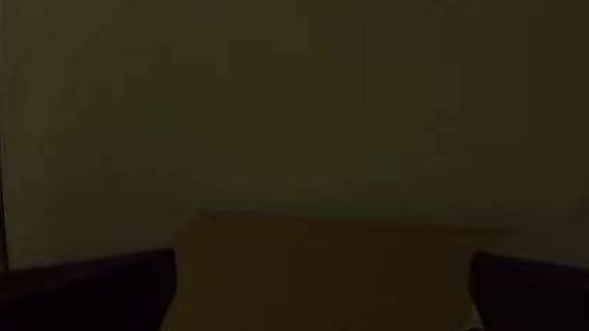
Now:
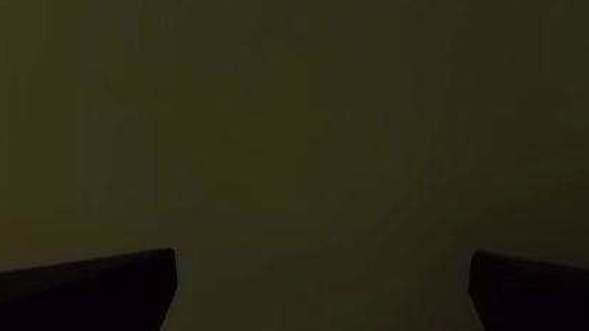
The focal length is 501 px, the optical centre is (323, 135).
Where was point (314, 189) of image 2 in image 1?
[414, 6]
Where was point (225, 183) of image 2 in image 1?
[345, 1]
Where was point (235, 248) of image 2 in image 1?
[351, 58]
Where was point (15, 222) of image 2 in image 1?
[161, 49]
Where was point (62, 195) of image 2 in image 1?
[209, 19]
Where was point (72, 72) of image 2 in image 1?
out of view
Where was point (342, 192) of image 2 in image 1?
[435, 9]
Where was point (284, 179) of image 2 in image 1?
out of view
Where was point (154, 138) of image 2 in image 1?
out of view
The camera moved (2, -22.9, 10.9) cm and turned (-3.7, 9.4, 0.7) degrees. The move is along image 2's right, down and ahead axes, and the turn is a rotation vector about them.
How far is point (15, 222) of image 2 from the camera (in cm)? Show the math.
Same point in image 1: (161, 49)
Lens distortion: too large to triangulate
Estimated depth ≈ 43.3 cm
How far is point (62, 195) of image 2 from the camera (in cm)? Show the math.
Same point in image 1: (209, 19)
Lens distortion: too large to triangulate
Estimated depth ≈ 42.6 cm
